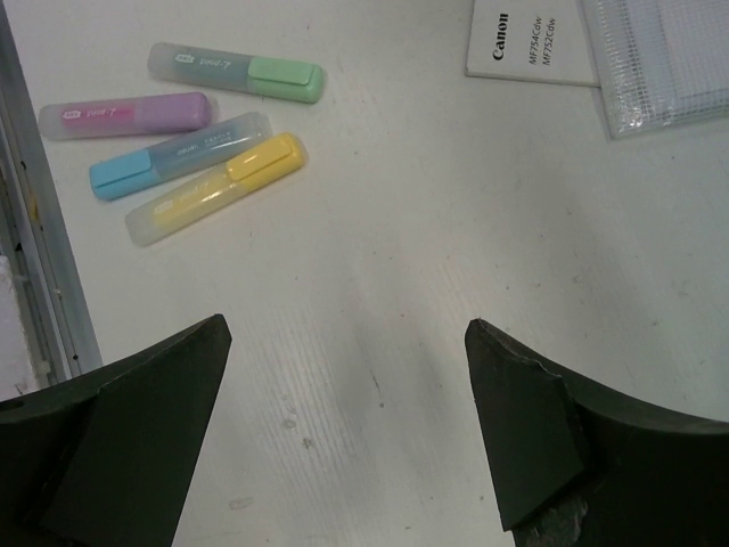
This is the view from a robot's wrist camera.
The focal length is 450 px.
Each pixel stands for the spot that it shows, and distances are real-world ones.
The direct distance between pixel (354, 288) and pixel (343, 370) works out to 4.8 cm.
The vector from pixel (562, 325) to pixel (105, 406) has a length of 23.2 cm.
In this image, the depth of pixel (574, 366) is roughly 24.7 cm.
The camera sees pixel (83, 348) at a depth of 28.7 cm.
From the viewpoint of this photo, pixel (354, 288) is 26.6 cm away.
